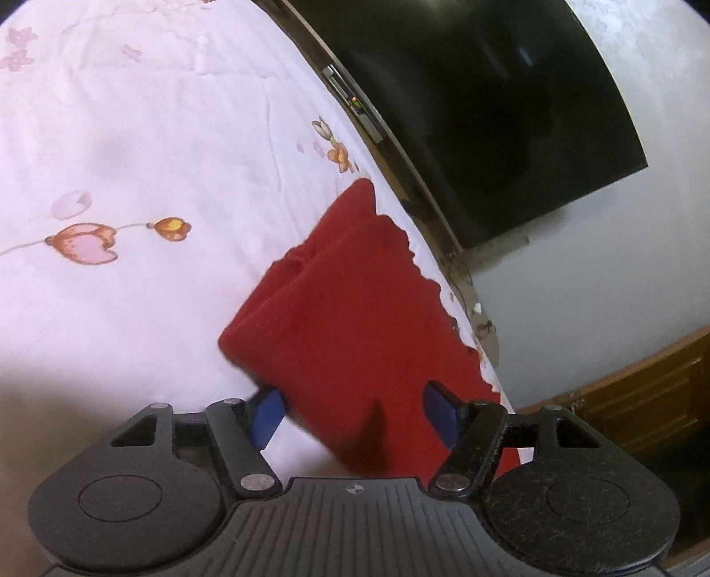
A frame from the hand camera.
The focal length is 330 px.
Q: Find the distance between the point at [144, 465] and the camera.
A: It's about 6 centimetres away.
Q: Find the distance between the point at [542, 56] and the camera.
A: It's about 58 centimetres away.
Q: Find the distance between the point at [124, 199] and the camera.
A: It's about 10 centimetres away.
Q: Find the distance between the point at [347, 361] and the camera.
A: It's about 17 centimetres away.
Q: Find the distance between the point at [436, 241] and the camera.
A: It's about 95 centimetres away.
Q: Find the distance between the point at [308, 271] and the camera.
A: It's about 17 centimetres away.
